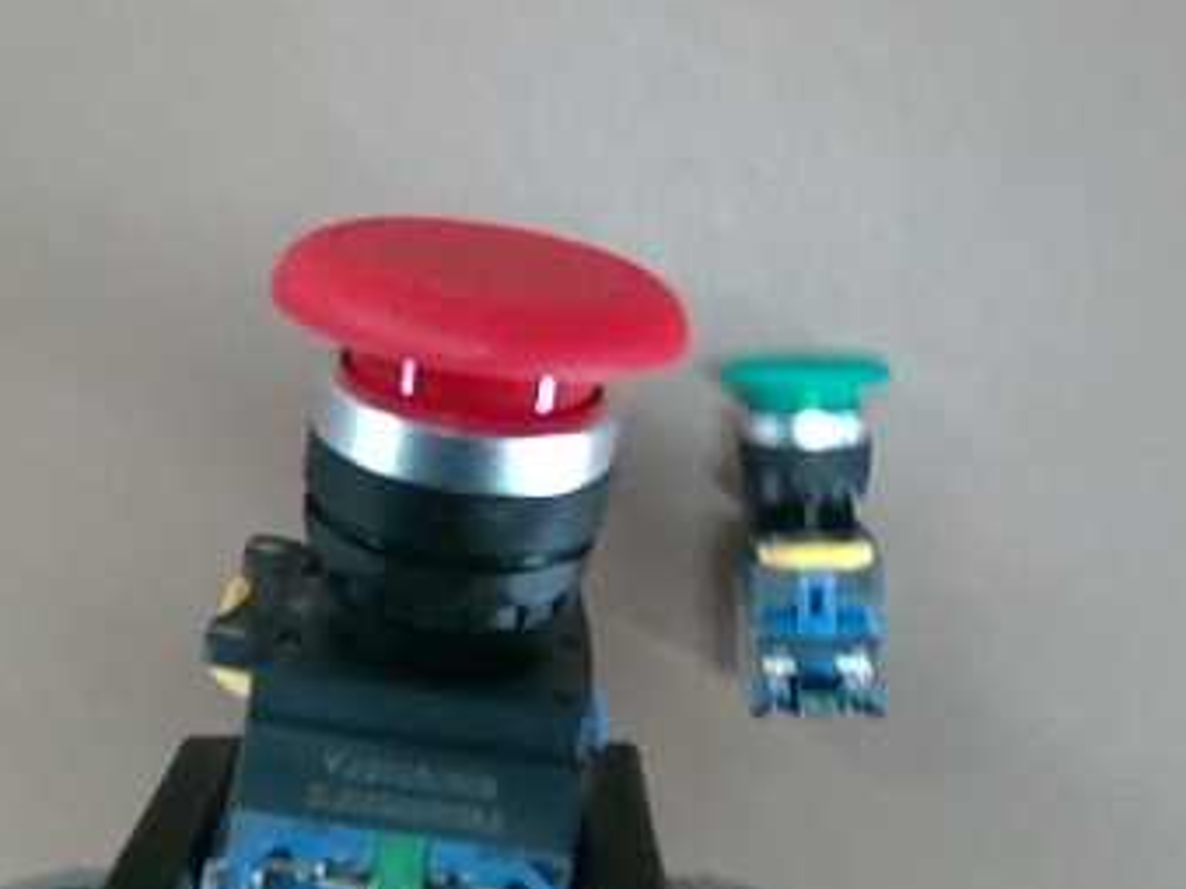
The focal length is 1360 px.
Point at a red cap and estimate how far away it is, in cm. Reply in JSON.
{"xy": [484, 327], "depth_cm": 11.9}
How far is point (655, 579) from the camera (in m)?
0.328
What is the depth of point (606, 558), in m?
0.329
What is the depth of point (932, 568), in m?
0.323
